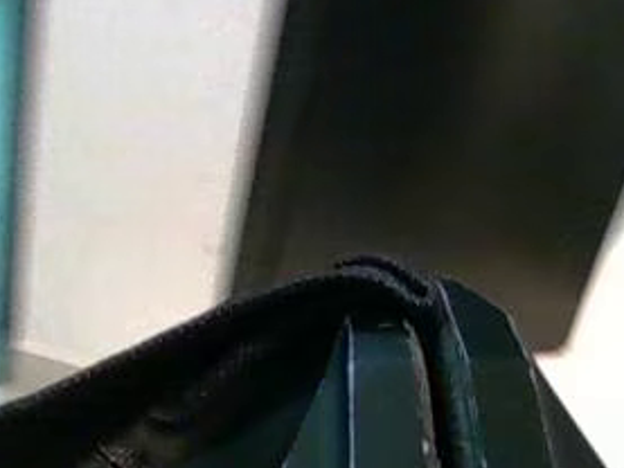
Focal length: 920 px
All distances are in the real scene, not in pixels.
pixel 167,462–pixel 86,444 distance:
0.01 m
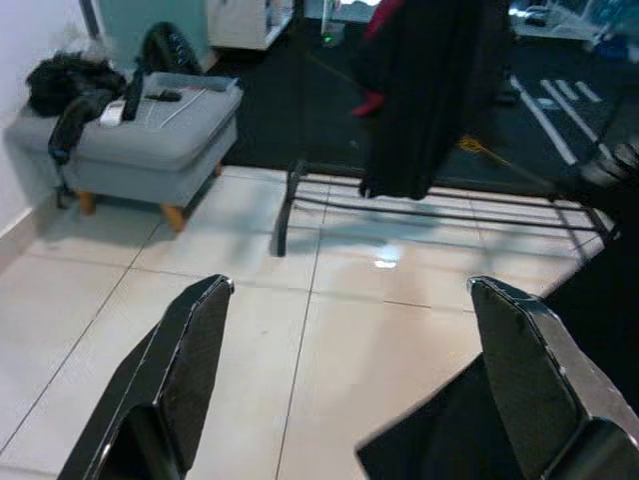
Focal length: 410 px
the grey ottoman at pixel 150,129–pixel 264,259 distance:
0.47 m
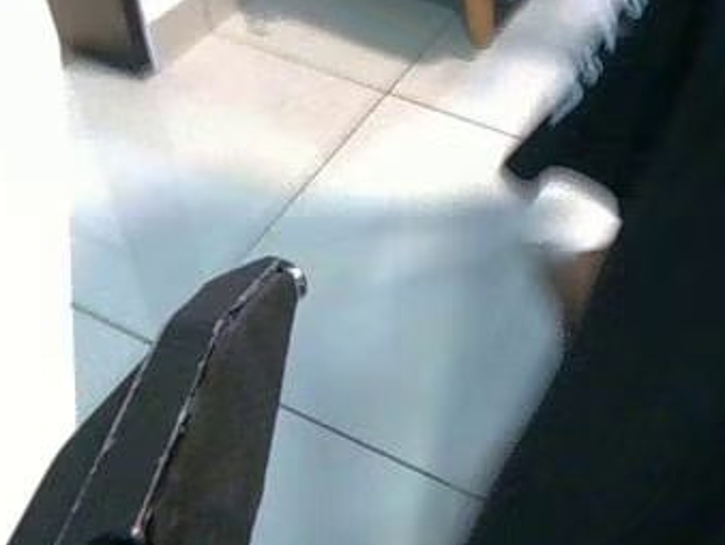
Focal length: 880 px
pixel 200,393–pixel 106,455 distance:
0.01 m
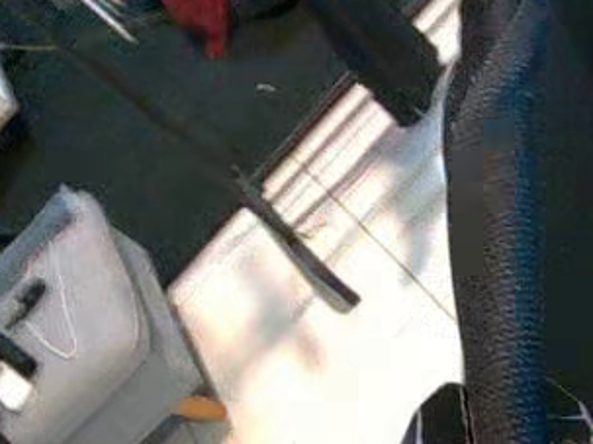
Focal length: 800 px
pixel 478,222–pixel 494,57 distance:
0.03 m
